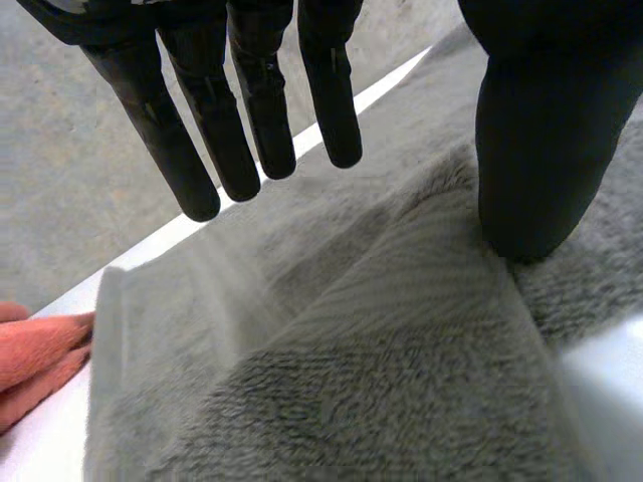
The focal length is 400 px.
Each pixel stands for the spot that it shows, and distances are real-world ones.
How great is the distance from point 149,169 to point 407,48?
16.79 inches

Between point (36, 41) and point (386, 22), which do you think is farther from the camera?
point (386, 22)

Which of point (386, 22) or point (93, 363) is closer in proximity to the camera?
point (93, 363)

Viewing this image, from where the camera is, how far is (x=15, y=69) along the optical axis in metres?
0.45

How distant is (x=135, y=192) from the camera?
0.53 metres

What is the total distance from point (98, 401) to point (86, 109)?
16.49 inches

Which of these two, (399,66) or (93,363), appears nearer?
(93,363)

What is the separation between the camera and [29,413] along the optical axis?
0.772ft

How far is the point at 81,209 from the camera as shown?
20.23 inches

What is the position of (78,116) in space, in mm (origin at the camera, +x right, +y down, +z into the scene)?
(-303, -159, 486)

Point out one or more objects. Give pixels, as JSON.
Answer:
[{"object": "towel", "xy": [382, 341]}]

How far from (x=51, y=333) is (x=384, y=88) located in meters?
0.47

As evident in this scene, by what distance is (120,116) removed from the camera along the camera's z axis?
0.50m

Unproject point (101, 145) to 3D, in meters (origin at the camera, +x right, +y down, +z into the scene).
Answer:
(-0.283, -0.128, 0.502)

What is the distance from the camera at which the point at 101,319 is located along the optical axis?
0.27 meters

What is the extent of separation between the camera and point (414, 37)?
2.000 ft

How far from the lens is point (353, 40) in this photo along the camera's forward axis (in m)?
0.58
